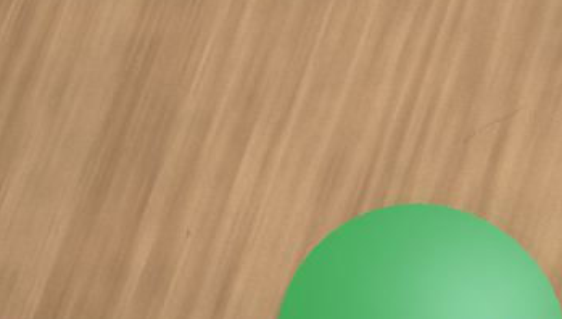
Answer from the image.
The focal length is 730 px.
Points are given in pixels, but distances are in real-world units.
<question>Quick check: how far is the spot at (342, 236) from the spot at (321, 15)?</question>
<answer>approx 7.6 centimetres</answer>
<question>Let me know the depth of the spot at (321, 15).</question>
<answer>Maybe 24.8 centimetres.</answer>
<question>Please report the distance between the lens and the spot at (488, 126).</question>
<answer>Maybe 22.4 centimetres.</answer>
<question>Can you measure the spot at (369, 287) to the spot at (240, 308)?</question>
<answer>I'd say 4.4 centimetres.</answer>
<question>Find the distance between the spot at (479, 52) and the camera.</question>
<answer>Its depth is about 23.0 centimetres.</answer>
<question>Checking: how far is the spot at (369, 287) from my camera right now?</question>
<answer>22.1 centimetres.</answer>
